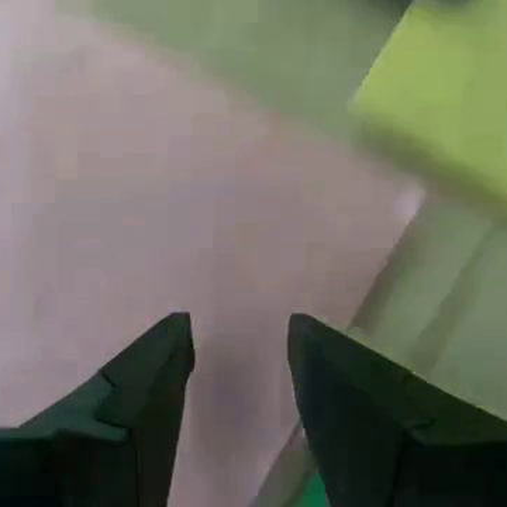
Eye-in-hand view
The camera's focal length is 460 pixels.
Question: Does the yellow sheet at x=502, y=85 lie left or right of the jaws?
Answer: right

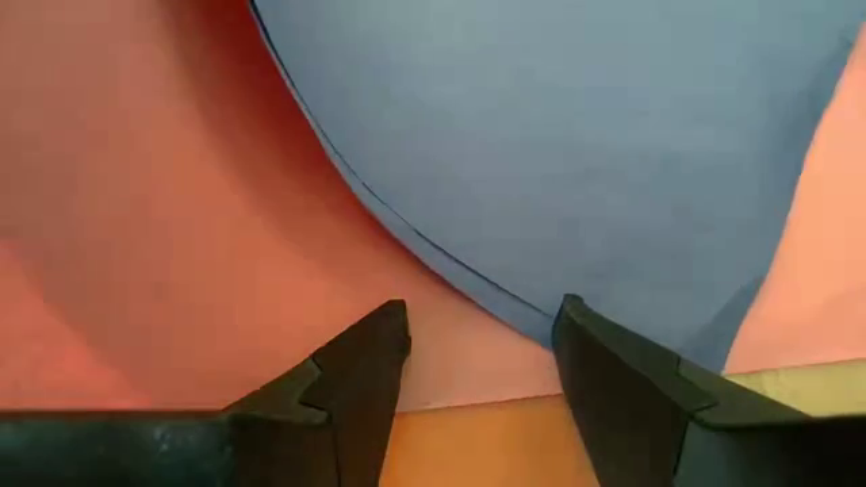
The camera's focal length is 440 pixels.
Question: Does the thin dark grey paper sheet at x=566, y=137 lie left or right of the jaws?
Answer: right

